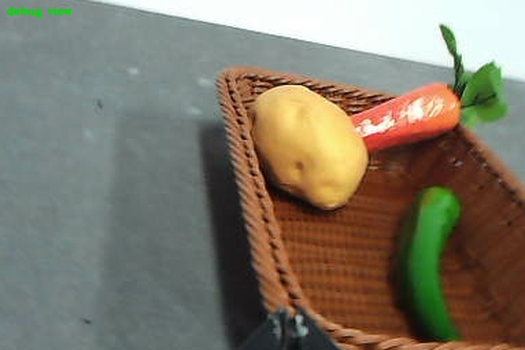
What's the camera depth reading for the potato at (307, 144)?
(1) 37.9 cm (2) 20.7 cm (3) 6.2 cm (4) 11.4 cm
(1) 37.9 cm
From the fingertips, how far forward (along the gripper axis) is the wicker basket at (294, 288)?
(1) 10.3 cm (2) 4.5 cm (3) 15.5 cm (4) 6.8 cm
(1) 10.3 cm
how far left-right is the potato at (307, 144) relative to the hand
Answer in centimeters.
Right by 1.1 cm.
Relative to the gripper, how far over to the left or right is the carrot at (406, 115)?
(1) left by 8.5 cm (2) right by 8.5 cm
(2) right by 8.5 cm
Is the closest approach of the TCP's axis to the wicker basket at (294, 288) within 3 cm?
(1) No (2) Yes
(1) No
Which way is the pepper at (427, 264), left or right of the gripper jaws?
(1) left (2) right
(2) right
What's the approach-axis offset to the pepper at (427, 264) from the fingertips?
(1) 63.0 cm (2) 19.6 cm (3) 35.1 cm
(2) 19.6 cm
